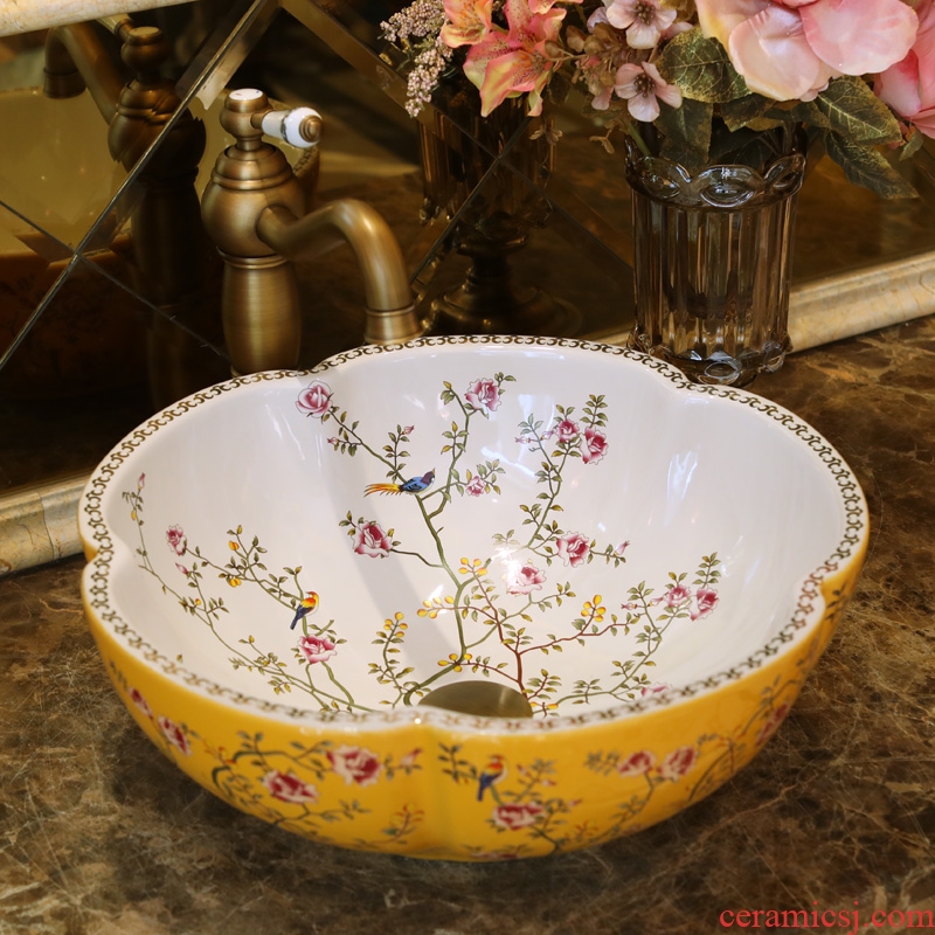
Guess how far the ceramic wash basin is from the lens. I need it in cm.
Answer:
111.0 cm.
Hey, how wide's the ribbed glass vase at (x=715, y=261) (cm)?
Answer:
I'd put it at 9.8 cm.
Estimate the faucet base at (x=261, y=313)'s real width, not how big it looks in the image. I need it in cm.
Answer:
Approximately 4.6 cm.
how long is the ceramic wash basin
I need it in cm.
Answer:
About 43.1 cm, I think.
